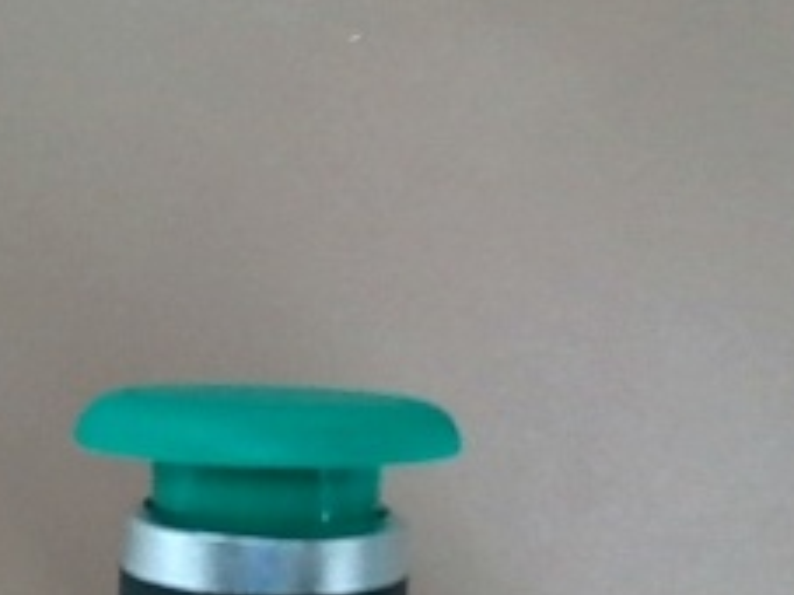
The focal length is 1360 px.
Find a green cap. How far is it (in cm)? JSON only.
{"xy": [253, 460], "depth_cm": 12.2}
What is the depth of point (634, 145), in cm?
41.5
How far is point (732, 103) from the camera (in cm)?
41.1
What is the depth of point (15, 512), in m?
0.438
